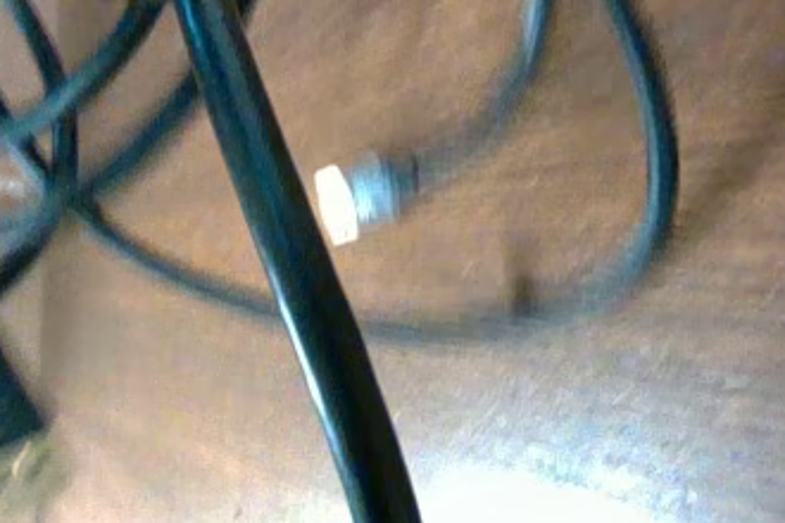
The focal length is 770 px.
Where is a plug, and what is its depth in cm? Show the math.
Pixel: (365, 193)
Edges: (360, 163), (376, 225)
Size in pixels = √((376 - 360)² + (225 - 163)²) = 64 px
True size ≈ 2.1 cm
Distance = focal length · true size / size in pixels = 770 · 2.1 / 64 = 25.3 cm
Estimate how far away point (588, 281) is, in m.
0.168
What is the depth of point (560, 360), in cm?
17.5
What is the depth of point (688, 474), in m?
0.145
